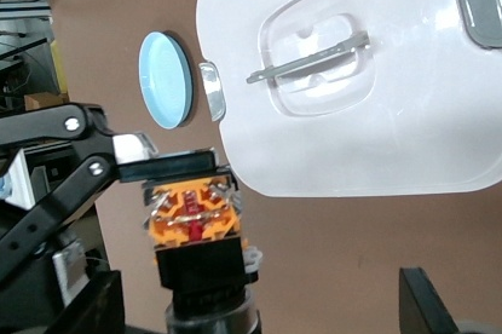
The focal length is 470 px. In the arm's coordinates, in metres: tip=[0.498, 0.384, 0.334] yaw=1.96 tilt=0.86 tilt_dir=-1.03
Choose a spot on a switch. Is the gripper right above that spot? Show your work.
Switch: pixel (197, 240)
Going straight down, the gripper lands at: (499, 158)
Gap right in the image ≈ -0.015 m
Gap up in the image ≈ 0.015 m (as if seen from straight overhead; perspective puts the point's pixel below the landing spot)
Image right, in the arm's axes = (cos(yaw), sin(yaw)) = (cos(1.96), sin(1.96)) = (-0.379, 0.925)
Image up, in the arm's axes = (-sin(yaw), cos(yaw)) = (-0.925, -0.379)
Move = gap right * image right + gap up * image up = -0.015 * (-0.379, 0.925) + 0.015 * (-0.925, -0.379) = (-0.008, -0.020) m
New position = tip + move = (0.498, 0.384) + (-0.008, -0.020) = (0.490, 0.364) m
Length of the move = sqrt((-0.008)^2 + (-0.020)^2) = 0.022 m
Lined up (within 0.02 m)? 0.022 >= 0.02, so no
